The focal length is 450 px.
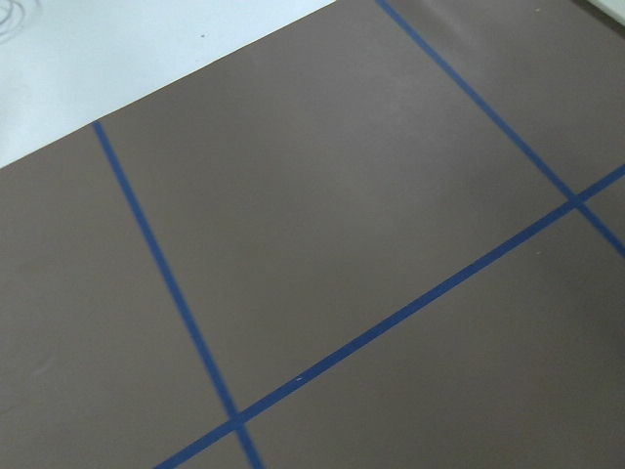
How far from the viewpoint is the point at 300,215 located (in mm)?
487

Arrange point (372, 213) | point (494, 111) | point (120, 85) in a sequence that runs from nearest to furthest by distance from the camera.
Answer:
point (372, 213) → point (494, 111) → point (120, 85)

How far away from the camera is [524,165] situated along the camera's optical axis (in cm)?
49.8

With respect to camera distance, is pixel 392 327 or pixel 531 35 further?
pixel 531 35

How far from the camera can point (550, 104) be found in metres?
0.527

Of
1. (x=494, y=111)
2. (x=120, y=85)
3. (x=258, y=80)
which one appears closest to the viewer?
(x=494, y=111)

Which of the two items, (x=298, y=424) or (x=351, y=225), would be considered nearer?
(x=298, y=424)

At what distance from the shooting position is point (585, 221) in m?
0.470

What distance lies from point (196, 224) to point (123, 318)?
0.393 ft

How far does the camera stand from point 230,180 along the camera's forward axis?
50.8 centimetres

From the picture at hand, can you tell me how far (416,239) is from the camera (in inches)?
18.48

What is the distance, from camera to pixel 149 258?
0.476 m

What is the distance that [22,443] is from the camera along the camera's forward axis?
411 millimetres

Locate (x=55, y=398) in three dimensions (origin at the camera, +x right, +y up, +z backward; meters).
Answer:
(-0.242, -0.152, -0.425)

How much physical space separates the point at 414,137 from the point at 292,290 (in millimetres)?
225

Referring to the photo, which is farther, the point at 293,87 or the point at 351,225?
the point at 293,87

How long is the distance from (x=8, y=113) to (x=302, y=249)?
446 millimetres

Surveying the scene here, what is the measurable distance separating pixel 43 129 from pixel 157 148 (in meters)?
0.172

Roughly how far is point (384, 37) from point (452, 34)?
8.6cm

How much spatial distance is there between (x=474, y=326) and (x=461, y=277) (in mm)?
50

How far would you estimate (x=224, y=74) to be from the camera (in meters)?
0.567

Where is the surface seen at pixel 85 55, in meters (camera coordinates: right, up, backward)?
(-0.318, 0.254, -0.633)

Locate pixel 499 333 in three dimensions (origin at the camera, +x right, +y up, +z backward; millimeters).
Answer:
(177, -92, -429)
